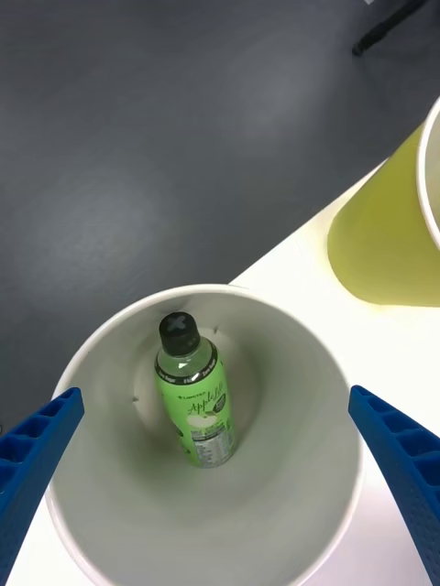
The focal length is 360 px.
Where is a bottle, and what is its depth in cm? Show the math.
Pixel: (192, 379)
Opposite edges: (163, 400), (224, 379)
Size in the image = sqrt((224 - 163)^2 + (400 - 379)^2) = 65 px
Real size: about 5.8 cm
Distance from the camera = focal length * real size / size in the image = 360 * 5.8 / 65 = 32.1 cm
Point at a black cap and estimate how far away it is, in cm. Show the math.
Pixel: (178, 332)
Opposite edges: (173, 313), (185, 355)
Size in the image = sqrt((185 - 173)^2 + (355 - 313)^2) = 44 px
Real size: about 3.5 cm
Distance from the camera = focal length * real size / size in the image = 360 * 3.5 / 44 = 28.6 cm
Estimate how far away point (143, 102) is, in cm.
125.8
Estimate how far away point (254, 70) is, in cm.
130.3
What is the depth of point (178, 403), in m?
0.31
